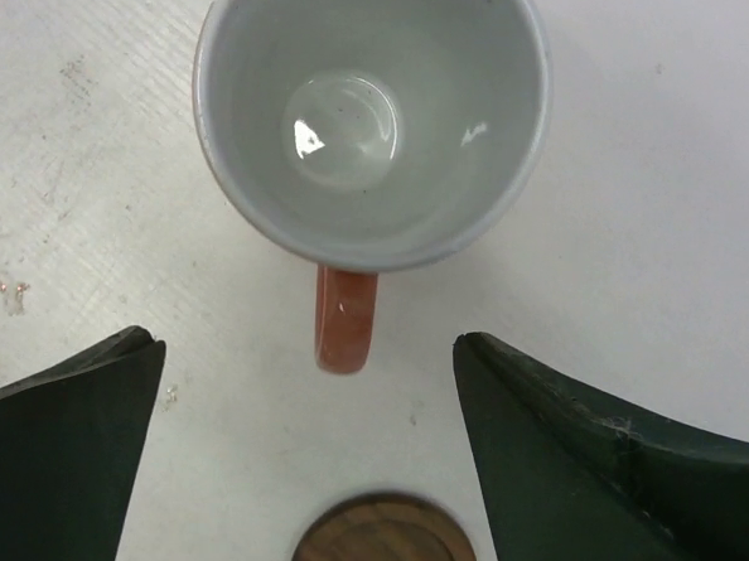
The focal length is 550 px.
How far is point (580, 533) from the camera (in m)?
0.080
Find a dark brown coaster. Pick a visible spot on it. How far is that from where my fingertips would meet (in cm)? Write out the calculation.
Where the fingertips would meet: pixel (305, 337), depth ≈ 14.9 cm
Dark brown coaster: pixel (385, 532), depth ≈ 25.5 cm
Ahead = object depth - fingertip depth = 25.5 - 14.9 = 10.6 cm
Right of the fingertips ≈ 3.5 cm
Down from the fingertips ≈ 10.5 cm
Total distance = √(ahead² + right² + down²) = √(10.6² + 3.5² + 10.5²) = 15.3 cm
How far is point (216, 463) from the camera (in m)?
0.253
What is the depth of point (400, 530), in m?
0.255
